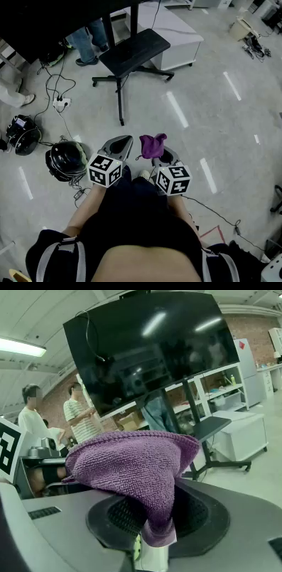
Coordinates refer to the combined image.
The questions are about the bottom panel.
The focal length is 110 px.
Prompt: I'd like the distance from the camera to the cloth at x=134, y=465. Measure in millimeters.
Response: 76 millimeters

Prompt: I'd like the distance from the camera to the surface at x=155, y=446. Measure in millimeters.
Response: 87 millimeters

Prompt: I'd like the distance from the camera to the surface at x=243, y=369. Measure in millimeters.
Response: 1307 millimeters

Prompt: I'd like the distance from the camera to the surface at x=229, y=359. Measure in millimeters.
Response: 578 millimeters

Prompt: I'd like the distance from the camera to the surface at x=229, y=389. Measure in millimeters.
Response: 1470 millimeters

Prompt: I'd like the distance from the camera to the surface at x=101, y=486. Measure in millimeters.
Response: 75 millimeters

